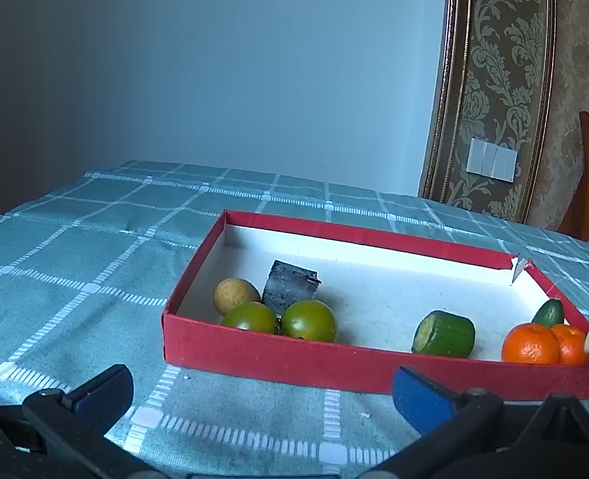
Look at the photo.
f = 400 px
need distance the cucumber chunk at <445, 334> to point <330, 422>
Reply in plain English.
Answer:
My estimate is 3.7in.
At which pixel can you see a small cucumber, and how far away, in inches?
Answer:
<549, 314>, 10.8in
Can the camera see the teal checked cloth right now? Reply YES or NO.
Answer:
YES
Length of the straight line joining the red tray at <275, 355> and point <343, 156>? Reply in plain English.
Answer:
roughly 31.5in
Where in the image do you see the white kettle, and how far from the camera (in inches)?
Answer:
I can't answer that: there isn't a white kettle in the photo.
